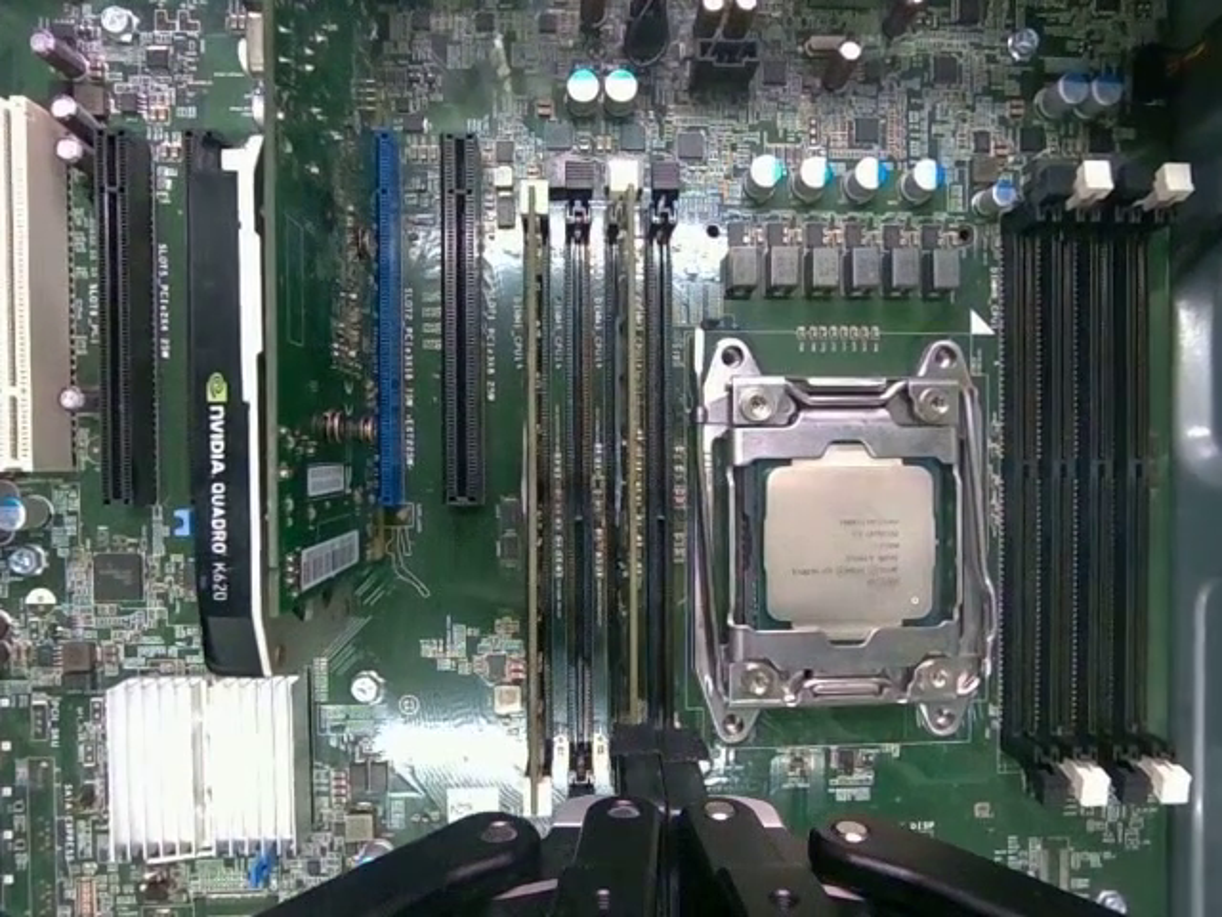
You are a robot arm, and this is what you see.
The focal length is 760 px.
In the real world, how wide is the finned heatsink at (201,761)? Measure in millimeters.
45 millimeters
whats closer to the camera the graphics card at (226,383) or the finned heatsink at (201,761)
the graphics card
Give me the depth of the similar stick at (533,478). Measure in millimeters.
182 millimeters
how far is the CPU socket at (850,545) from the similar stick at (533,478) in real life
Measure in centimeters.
8.0 centimeters
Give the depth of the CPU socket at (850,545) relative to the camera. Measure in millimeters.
189 millimeters
